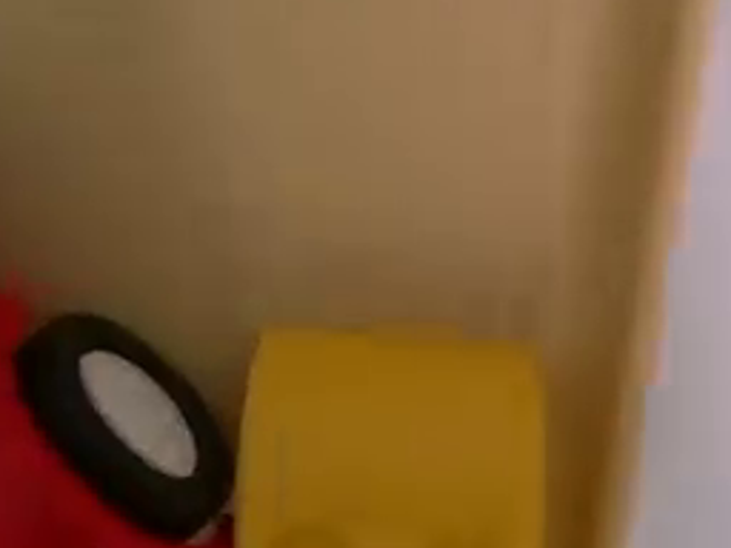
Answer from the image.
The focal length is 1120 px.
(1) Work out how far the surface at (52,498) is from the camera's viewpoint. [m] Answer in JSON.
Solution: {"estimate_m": 0.110}
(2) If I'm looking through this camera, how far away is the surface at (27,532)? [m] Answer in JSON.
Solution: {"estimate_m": 0.110}
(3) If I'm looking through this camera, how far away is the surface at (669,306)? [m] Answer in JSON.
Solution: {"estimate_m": 0.132}
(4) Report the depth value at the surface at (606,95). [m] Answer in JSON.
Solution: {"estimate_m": 0.123}
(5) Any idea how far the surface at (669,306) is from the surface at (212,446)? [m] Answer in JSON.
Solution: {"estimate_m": 0.056}
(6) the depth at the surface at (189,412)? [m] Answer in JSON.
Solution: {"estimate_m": 0.127}
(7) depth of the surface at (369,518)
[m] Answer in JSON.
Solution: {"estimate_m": 0.114}
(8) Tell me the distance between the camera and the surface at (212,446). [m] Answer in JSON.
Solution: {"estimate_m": 0.126}
